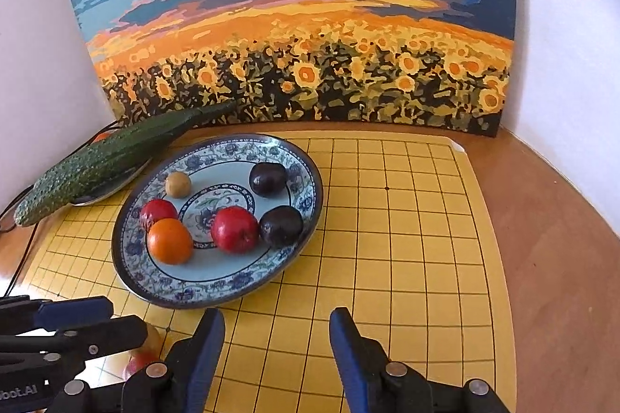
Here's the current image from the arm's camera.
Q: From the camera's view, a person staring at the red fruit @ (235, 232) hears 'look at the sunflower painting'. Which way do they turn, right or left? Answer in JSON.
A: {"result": "right"}
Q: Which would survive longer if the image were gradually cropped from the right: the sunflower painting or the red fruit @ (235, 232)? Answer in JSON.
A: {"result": "the red fruit"}
